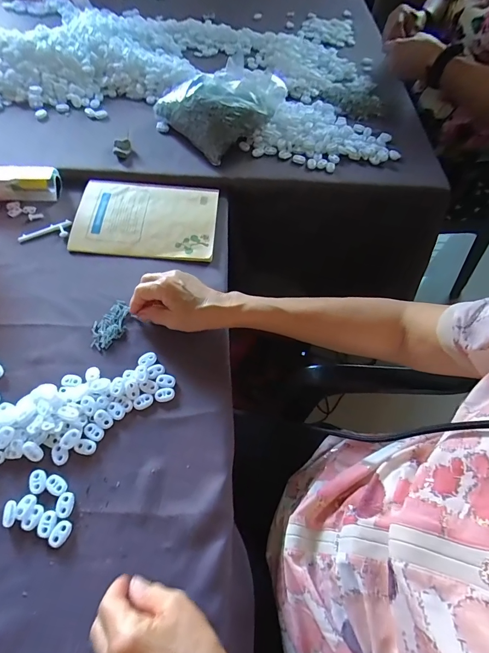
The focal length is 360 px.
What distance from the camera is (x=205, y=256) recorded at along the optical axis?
1.723ft

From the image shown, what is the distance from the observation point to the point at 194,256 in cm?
52.6

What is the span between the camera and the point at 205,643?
261 mm

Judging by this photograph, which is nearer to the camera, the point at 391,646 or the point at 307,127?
the point at 391,646

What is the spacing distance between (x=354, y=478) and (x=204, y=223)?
1.344 ft

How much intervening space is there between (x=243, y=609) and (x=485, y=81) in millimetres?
937

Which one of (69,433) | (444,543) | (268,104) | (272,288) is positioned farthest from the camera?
(272,288)

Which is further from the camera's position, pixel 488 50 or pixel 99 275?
pixel 488 50

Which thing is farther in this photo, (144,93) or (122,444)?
(144,93)

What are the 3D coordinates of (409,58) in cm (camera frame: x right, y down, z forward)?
(32.5, -52.8, 70.5)

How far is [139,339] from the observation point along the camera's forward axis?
0.454m

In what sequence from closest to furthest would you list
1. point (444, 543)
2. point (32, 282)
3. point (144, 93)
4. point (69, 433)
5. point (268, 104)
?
point (444, 543) < point (69, 433) < point (32, 282) < point (268, 104) < point (144, 93)

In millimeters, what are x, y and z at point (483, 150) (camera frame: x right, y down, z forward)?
(527, -388, 789)

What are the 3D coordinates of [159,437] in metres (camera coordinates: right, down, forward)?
(-0.094, 0.122, 0.395)

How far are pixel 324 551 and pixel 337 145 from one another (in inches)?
24.89

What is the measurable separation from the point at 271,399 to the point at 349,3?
48.12 inches

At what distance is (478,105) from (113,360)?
85.1 cm

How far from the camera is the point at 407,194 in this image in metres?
0.644

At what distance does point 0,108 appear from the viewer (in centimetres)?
67.1

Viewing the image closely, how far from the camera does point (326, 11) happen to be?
1.175 metres

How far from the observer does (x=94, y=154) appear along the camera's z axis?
1.987 ft

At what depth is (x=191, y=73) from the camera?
0.740m

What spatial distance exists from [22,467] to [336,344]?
1.204 ft
